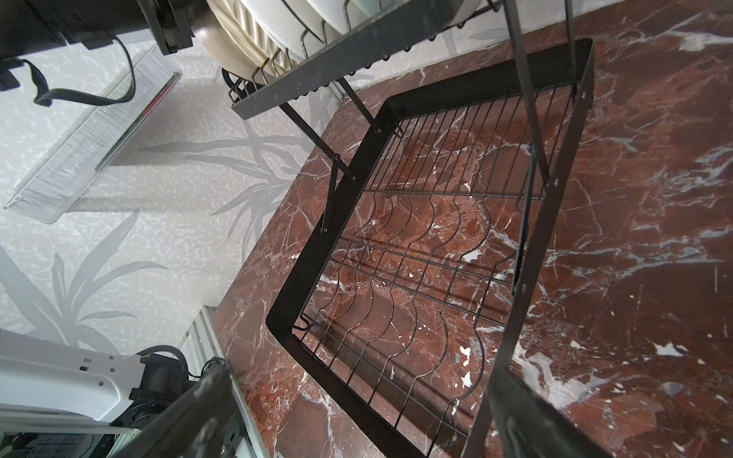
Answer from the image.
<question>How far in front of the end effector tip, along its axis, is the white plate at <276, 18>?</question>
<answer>0.119 metres more.</answer>
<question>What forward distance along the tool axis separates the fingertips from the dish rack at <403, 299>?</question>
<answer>0.198 metres more.</answer>
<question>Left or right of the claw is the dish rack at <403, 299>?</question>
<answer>Should be right.</answer>
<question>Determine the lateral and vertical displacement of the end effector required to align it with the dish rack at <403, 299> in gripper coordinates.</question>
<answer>To center the dish rack at <403, 299> on the tool axis, the gripper moves 0.056 metres to the right and 0.135 metres down.</answer>
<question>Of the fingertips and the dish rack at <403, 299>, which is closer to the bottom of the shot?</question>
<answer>The fingertips are closer to the bottom edge than the dish rack at <403, 299>.</answer>
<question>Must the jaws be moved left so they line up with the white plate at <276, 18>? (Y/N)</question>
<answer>Y</answer>
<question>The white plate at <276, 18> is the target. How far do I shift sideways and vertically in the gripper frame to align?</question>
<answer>You'd move 0.048 metres to the left and 0.123 metres up.</answer>
